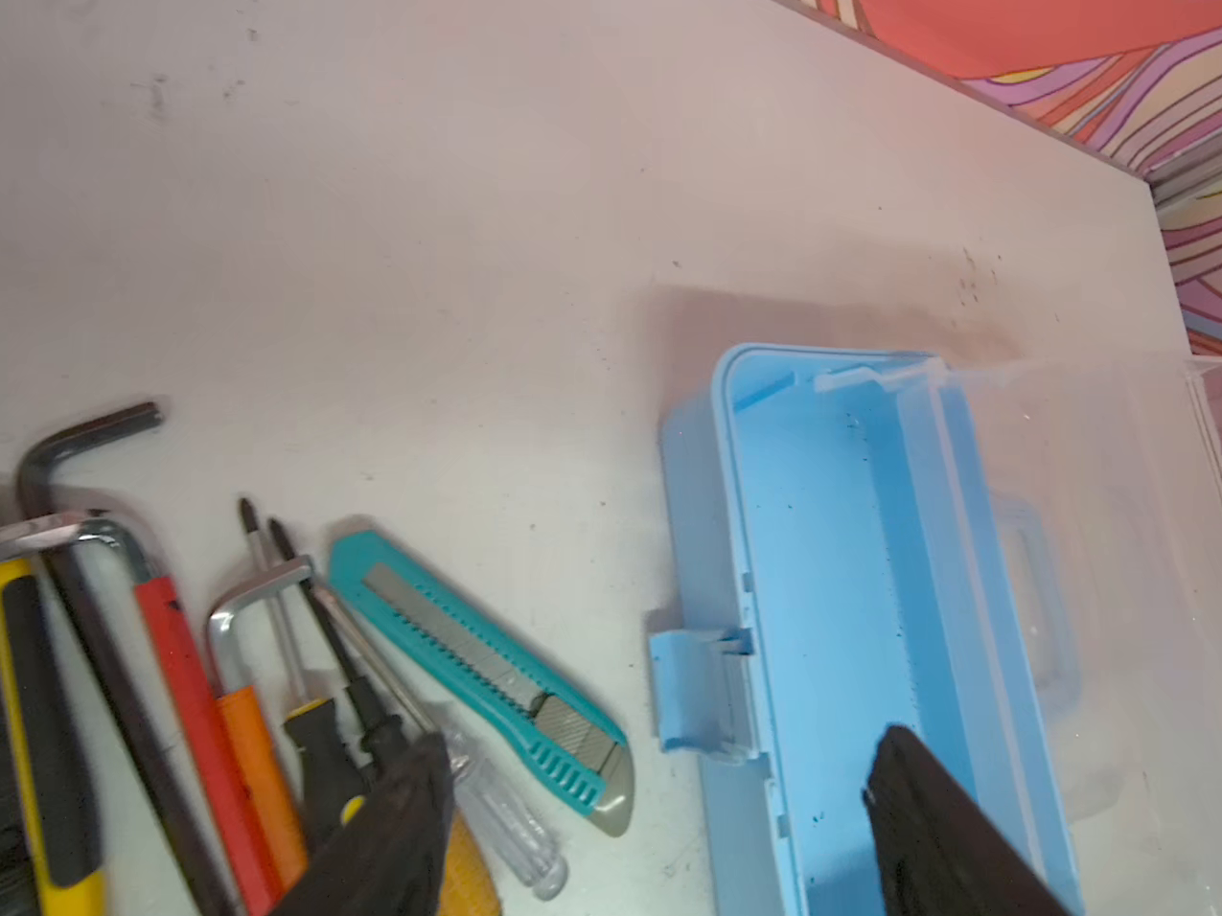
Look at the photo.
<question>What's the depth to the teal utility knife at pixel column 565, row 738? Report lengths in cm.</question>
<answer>About 26.4 cm</answer>
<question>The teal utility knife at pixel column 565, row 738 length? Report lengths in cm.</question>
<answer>About 15.6 cm</answer>
